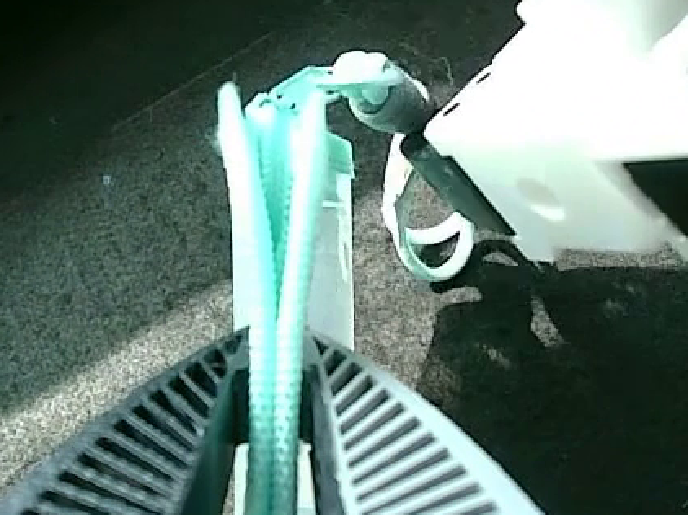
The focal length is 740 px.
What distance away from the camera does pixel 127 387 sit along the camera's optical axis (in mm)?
277

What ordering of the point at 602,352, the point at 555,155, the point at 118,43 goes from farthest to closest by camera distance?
1. the point at 118,43
2. the point at 602,352
3. the point at 555,155

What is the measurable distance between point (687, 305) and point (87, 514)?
232 mm

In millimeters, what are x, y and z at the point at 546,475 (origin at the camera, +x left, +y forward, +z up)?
(-67, 253, -72)

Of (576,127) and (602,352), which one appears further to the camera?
(602,352)

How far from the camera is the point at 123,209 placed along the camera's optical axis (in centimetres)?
29.8

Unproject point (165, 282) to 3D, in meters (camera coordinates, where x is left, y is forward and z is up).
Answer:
(0.070, 0.287, -0.010)

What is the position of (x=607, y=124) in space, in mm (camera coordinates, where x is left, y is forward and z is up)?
(-38, 109, 19)

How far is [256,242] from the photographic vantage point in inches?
5.38

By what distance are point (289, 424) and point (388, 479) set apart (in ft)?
0.094

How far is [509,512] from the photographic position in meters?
0.090

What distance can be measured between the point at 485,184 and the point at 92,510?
0.095 m

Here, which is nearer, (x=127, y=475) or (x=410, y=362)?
(x=127, y=475)

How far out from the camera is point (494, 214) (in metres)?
0.155

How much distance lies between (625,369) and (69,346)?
0.204 meters

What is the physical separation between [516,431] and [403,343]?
0.158 ft

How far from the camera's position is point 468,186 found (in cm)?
15.6

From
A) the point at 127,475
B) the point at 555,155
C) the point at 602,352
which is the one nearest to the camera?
the point at 127,475

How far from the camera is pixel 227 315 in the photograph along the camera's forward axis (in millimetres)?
280

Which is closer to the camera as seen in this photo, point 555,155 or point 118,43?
point 555,155

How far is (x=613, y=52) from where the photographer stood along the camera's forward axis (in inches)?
4.72

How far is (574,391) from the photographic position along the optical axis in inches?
10.24

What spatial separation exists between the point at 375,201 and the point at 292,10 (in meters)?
0.097
